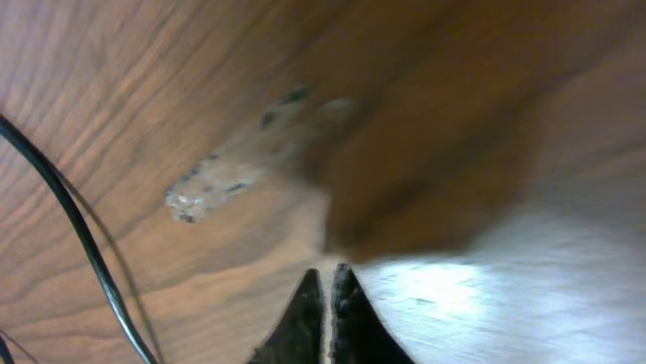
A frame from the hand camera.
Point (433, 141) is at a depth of 8.3 centimetres.
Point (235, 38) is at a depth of 9.1 centimetres.
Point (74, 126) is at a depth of 12.9 centimetres.
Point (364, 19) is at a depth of 7.8 centimetres.
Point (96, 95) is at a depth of 11.8 centimetres.
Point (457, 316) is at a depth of 9.9 centimetres.
